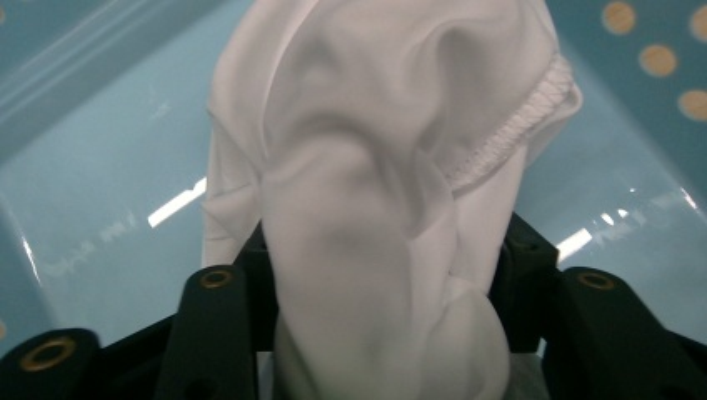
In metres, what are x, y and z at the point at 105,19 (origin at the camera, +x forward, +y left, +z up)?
(0.135, 0.093, 0.068)

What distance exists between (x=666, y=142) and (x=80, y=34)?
0.20 m

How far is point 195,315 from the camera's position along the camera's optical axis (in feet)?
0.20

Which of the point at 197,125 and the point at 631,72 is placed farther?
the point at 197,125

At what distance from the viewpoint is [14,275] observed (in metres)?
0.12

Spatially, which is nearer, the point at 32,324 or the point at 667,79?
the point at 667,79

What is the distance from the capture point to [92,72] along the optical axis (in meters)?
0.14

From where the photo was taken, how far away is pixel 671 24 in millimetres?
86

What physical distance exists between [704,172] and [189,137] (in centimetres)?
15.9

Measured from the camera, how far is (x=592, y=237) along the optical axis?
110 millimetres

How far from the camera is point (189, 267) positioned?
12.3cm

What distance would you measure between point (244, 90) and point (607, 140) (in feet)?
0.36

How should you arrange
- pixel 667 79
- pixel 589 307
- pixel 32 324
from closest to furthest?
pixel 589 307 → pixel 667 79 → pixel 32 324

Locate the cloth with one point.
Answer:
[376, 167]

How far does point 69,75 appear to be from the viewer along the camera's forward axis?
0.14 metres

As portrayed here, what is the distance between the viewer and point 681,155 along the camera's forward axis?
0.338ft

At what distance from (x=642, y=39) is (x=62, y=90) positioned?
189 millimetres

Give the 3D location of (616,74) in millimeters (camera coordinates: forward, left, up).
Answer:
(106, -77, 37)
